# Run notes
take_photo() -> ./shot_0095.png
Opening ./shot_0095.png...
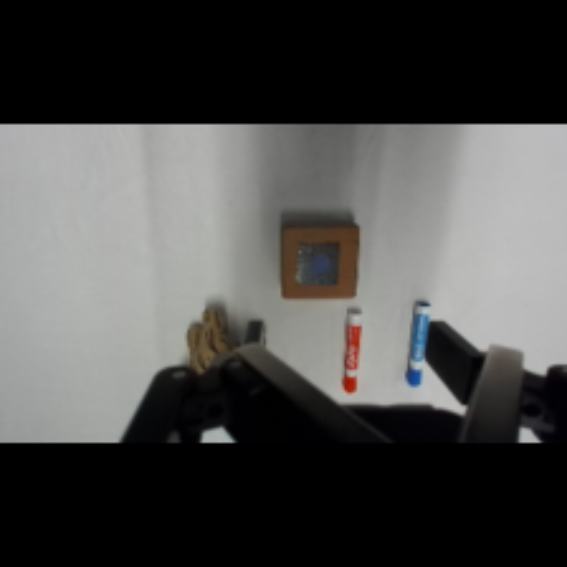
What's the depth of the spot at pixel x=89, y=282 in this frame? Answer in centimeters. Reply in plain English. Roughly 39.8 centimeters.
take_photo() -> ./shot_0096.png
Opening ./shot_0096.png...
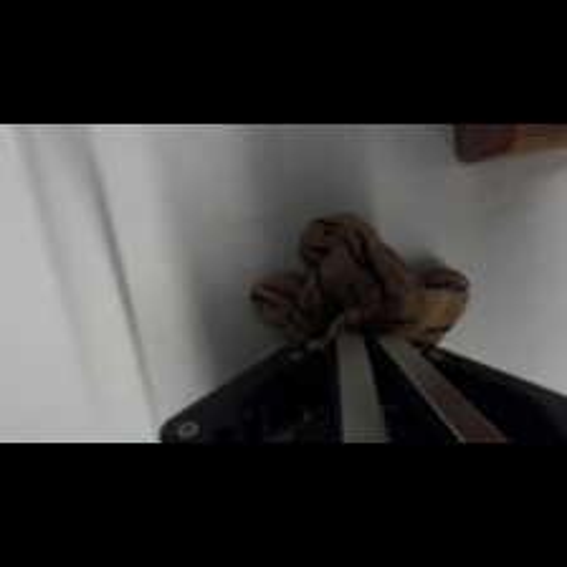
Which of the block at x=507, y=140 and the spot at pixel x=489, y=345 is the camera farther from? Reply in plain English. The spot at pixel x=489, y=345 lies farther out.
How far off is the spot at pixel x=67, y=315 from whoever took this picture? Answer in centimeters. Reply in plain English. About 17.4 centimeters from the camera.
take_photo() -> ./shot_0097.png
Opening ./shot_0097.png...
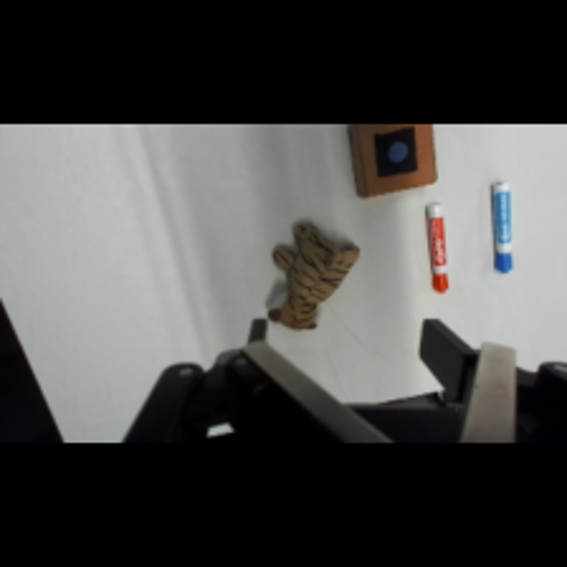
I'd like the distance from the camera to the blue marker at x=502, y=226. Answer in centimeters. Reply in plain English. About 41.8 centimeters.
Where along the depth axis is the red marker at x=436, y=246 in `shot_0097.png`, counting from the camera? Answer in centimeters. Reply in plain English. Depth: 42.1 centimeters.
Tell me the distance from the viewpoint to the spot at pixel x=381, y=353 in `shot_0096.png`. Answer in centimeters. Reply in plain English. Depth: 11.0 centimeters.
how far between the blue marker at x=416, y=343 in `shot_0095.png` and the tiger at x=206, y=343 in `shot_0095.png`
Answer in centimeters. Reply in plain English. Roughly 28.3 centimeters.
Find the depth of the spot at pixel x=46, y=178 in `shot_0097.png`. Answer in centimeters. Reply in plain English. Depth: 39.5 centimeters.
